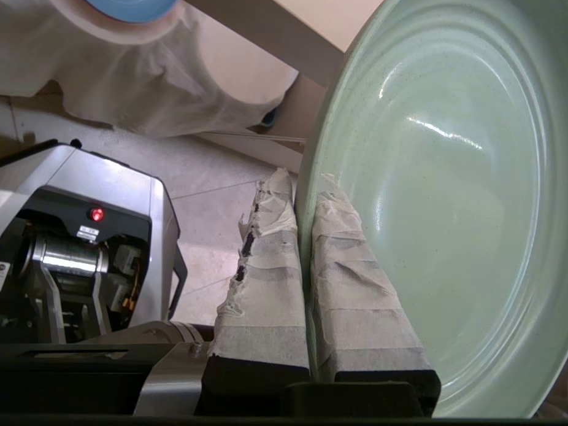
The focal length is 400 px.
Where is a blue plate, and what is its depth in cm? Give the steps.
Pixel: (135, 3)
Endpoints: (89, 3), (174, 3)
Apparent size = 174 − 89 = 85 px
Actual size ≈ 12.1 cm
Depth = focal length × actual size ÷ apparent size = 400 × 12.1 ÷ 85 = 56.9 cm
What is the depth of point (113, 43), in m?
0.586
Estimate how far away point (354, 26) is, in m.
0.307
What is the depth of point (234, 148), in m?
1.268
